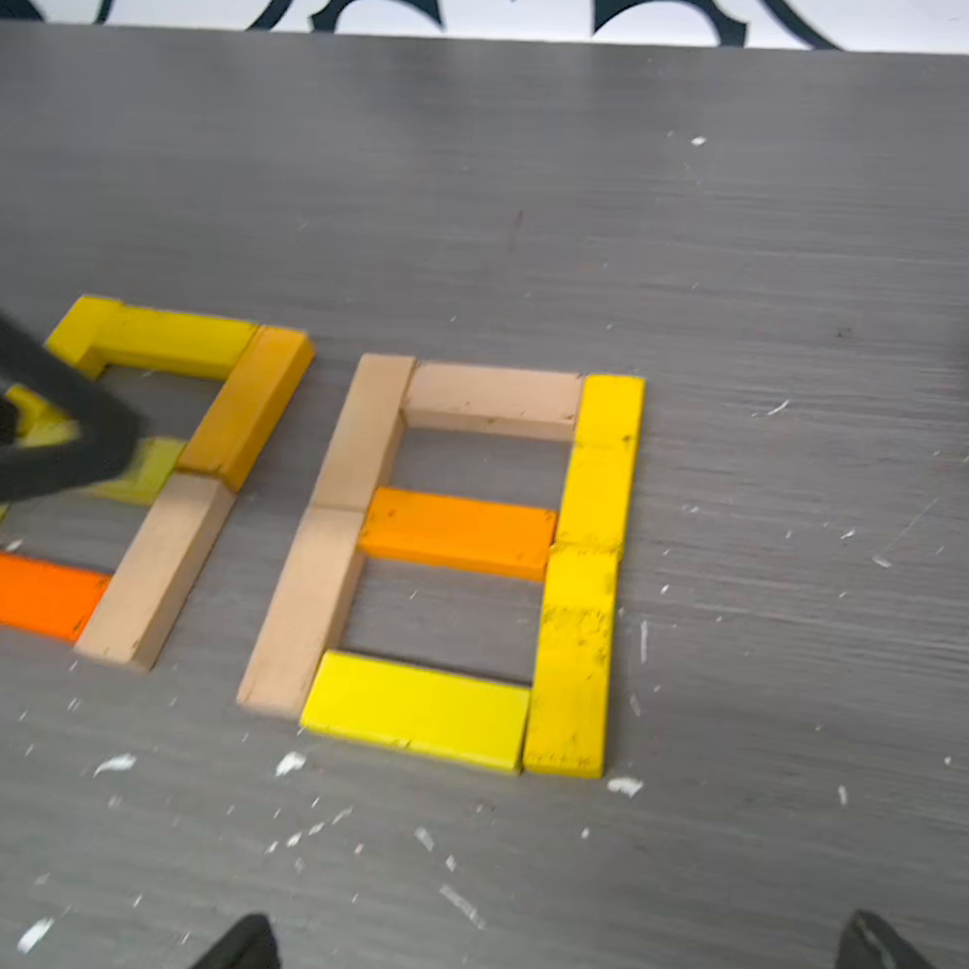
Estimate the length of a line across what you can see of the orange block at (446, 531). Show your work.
Physical size ≈ 8.5 cm
Opposite edges: (367, 519), (550, 547)
Apparent size = √((550 - 367)² + (547 - 519)²) = 185 px
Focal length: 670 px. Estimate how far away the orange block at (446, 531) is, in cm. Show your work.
Depth = focal length · physical size / apparent size = 670 · 8.5 / 185 = 30.8 cm
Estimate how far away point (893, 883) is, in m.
0.232
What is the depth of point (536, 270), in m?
0.385
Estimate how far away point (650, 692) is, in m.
0.271
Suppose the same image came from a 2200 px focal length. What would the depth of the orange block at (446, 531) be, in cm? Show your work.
Depth = focal length · physical size / apparent size = 2200 · 8.5 / 185 = 101.1 cm
